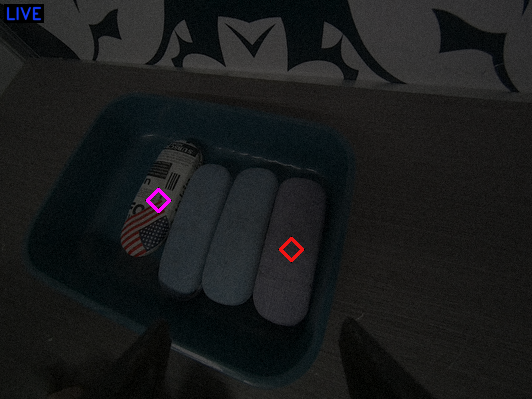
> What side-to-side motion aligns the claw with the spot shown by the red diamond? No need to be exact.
Right: 0.03 metres
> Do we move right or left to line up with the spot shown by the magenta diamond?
Left
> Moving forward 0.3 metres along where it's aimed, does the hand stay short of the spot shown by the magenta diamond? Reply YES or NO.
NO
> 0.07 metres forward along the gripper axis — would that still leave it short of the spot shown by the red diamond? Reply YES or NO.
YES
